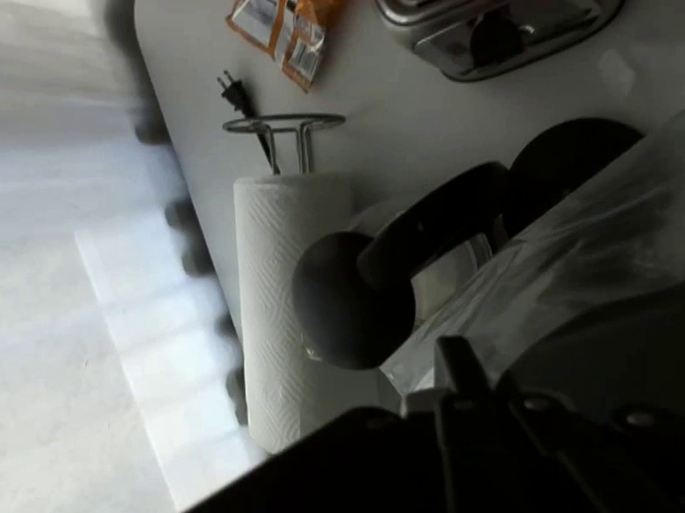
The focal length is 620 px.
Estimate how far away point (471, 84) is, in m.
0.601
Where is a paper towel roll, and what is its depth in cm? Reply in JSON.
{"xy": [292, 207], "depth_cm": 61.7}
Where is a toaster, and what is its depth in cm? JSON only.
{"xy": [477, 37], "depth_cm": 44.9}
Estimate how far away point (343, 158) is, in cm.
68.7
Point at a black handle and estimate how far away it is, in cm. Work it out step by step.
Pixel: (459, 209)
Opposite edges: (420, 201), (451, 249)
Apparent size = √((451 - 420)² + (249 - 201)²) = 57 px
True size ≈ 4.4 cm
Distance = focal length · true size / apparent size = 620 · 4.4 / 57 = 47.9 cm
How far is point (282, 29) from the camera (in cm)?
65.8
